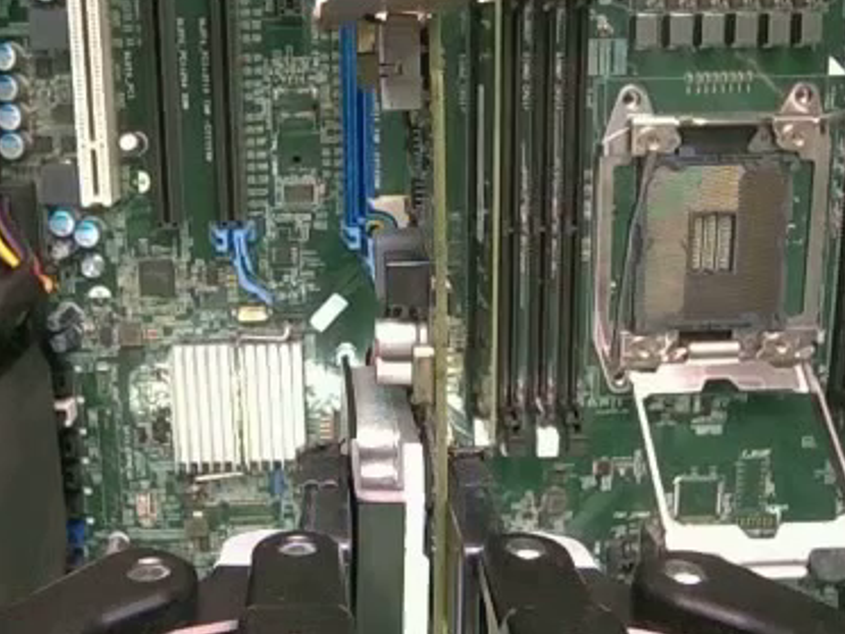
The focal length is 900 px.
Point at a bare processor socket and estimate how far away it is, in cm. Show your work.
Location: (714, 237)
Edges: (594, 342), (817, 320)
Size in the image = √((817 - 594)² + (342 - 320)²) = 224 px
Actual size ≈ 7.6 cm
Depth = focal length × actual size / size in the image = 900 × 7.6 / 224 = 30.5 cm
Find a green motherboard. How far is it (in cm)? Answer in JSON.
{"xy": [271, 135], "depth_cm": 28.5}
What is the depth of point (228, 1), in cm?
27.0
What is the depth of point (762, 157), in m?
0.287
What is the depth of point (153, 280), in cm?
29.2
